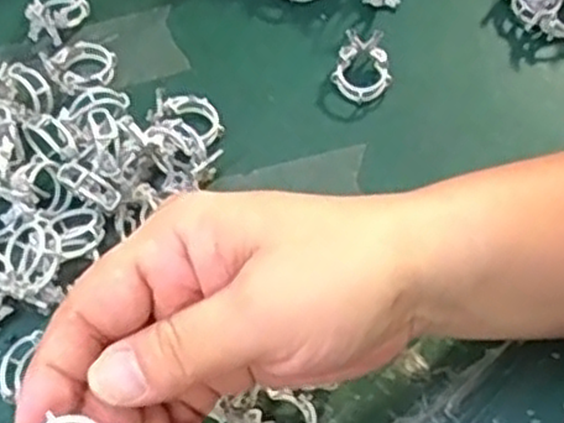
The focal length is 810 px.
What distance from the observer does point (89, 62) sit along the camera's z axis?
39.8 centimetres

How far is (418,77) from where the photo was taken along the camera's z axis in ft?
1.278

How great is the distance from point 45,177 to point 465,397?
0.198m

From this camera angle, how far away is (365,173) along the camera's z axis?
1.203 ft

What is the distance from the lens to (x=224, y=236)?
0.744ft

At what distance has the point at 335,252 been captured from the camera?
0.226 m

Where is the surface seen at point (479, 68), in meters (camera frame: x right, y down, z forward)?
(0.096, -0.069, 0.395)

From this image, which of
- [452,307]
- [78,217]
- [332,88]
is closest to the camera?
[452,307]

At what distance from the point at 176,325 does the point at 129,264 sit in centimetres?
2.2

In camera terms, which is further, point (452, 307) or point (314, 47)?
point (314, 47)

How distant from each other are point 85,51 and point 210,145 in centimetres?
8.0

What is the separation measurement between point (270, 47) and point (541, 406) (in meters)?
0.211

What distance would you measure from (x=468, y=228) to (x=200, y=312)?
84mm

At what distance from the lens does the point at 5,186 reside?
1.098ft

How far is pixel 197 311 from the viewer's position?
22.2 centimetres

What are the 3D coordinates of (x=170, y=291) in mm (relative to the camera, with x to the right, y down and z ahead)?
(-32, 23, 231)

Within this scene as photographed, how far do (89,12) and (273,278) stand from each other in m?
0.249

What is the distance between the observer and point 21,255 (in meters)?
0.335

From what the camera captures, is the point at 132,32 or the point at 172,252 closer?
the point at 172,252

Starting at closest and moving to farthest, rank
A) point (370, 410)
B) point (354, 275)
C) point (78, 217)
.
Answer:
1. point (354, 275)
2. point (370, 410)
3. point (78, 217)

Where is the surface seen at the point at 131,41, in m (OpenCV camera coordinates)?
(-0.074, -0.083, 0.406)

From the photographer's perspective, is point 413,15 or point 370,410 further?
point 413,15

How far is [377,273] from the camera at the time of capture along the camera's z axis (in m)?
0.227
